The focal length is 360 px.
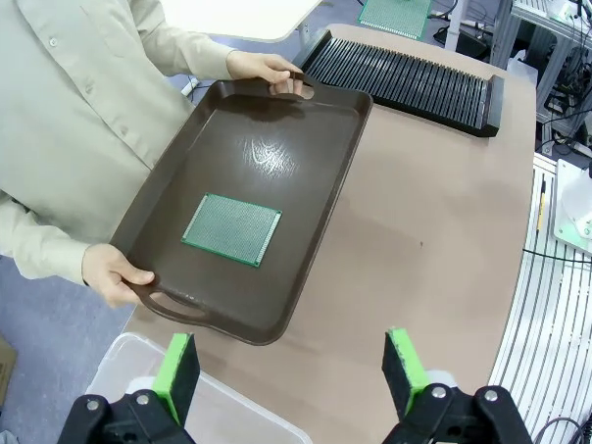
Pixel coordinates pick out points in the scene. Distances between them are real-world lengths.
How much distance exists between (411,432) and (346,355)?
448mm

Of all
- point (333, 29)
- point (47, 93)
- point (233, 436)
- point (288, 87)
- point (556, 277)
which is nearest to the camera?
point (47, 93)

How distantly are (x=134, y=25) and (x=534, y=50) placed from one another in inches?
84.19

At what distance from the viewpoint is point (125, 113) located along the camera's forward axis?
0.530m

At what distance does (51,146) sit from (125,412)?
501 mm

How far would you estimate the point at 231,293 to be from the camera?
46.2 centimetres

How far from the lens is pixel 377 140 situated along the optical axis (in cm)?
68.3

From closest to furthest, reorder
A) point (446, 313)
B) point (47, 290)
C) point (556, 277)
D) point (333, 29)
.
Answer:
1. point (446, 313)
2. point (556, 277)
3. point (333, 29)
4. point (47, 290)

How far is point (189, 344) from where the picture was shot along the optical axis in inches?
5.43

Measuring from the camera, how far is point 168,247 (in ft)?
1.689

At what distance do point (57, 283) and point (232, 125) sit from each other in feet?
5.057

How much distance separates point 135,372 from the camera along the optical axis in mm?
507

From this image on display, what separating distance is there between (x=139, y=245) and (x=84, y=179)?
14.7cm

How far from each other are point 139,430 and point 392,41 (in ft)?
3.119

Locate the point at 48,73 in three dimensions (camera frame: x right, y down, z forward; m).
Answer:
(-0.355, -0.218, 0.390)

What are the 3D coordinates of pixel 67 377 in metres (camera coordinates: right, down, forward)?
(-1.073, 0.726, 1.302)

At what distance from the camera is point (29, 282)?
1.544 meters

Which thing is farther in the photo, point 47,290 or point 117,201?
point 47,290

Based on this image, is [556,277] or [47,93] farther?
[556,277]

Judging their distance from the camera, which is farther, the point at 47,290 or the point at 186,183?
the point at 47,290

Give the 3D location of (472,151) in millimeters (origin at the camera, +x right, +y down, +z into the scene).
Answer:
(359, -145, 651)

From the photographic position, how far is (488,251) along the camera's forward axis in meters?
0.557

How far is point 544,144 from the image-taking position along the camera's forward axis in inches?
63.38
